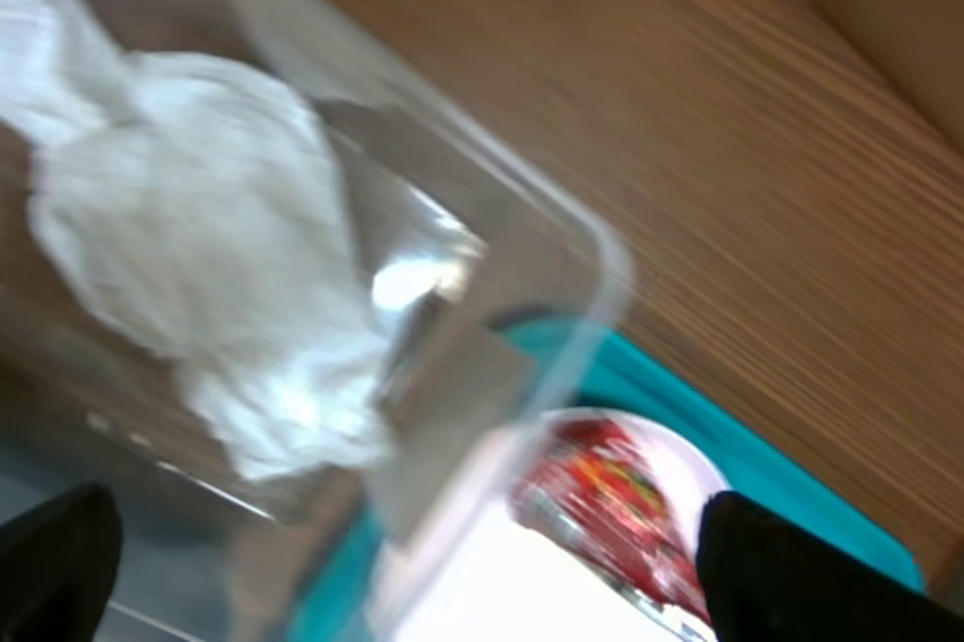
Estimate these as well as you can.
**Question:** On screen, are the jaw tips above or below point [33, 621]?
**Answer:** The jaw tips appear above point [33, 621] in the image.

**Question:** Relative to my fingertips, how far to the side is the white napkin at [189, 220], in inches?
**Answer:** 3.1in to the left or so.

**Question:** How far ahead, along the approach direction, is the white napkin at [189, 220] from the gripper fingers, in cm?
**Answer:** I'd say 14.7cm.

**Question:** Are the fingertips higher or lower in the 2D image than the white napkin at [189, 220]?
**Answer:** In the 2D image, the fingertips appear lower than the white napkin at [189, 220].

